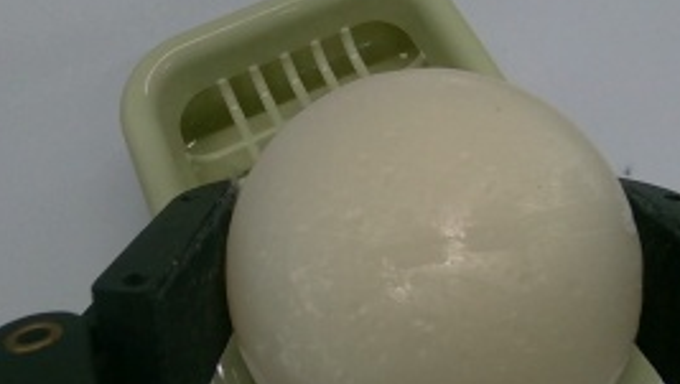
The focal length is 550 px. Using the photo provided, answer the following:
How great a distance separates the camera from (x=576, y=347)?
2.85 inches

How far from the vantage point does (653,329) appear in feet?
0.276

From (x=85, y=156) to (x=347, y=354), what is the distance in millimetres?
118

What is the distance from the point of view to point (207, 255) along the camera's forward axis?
0.080 meters

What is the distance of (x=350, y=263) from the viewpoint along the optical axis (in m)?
0.074

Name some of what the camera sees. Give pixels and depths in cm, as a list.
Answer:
- round cream soap bar [434, 273]: 7.1 cm

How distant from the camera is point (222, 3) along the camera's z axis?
17.4 cm

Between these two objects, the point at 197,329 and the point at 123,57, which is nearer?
the point at 197,329

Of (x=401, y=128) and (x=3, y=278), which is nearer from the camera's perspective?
(x=401, y=128)

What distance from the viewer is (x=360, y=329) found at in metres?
0.072

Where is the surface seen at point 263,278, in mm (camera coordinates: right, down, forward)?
(-11, 12, 78)

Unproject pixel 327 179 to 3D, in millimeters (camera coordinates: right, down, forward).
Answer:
(-2, -2, 78)

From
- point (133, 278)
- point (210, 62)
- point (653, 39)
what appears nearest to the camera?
point (133, 278)

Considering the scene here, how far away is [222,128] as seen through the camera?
14.8cm

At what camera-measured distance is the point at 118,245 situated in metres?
0.150

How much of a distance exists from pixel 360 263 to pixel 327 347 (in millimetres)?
12

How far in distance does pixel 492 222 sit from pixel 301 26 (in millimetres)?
86

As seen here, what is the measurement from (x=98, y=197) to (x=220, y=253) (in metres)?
0.086
